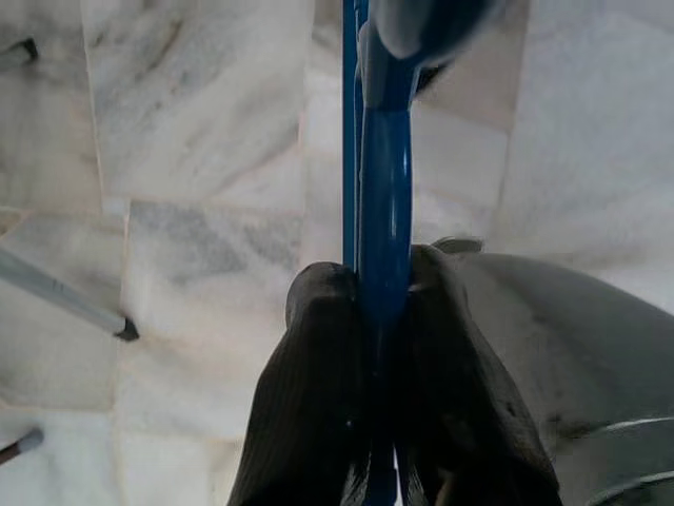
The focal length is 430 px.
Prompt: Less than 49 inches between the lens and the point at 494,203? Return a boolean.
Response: True

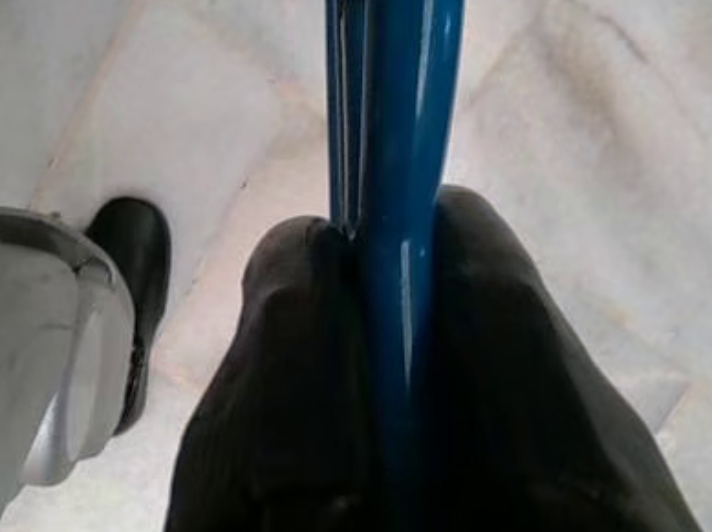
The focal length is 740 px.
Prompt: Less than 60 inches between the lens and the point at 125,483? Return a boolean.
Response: True

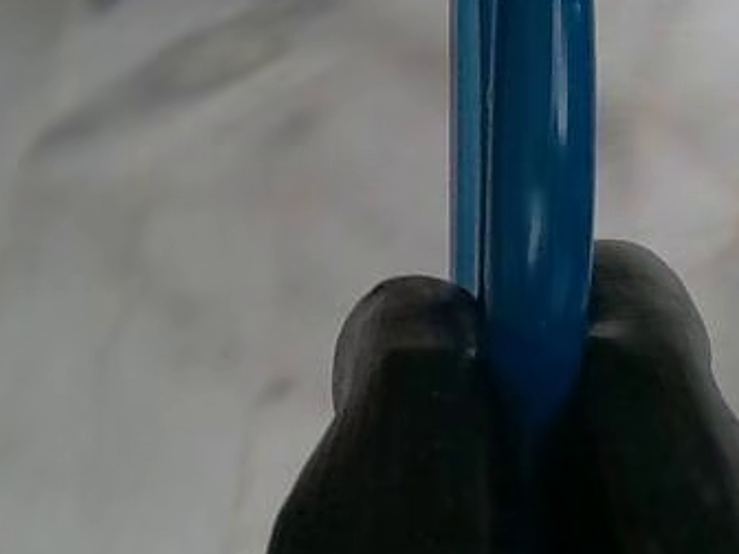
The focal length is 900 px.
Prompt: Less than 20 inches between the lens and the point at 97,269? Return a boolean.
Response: False

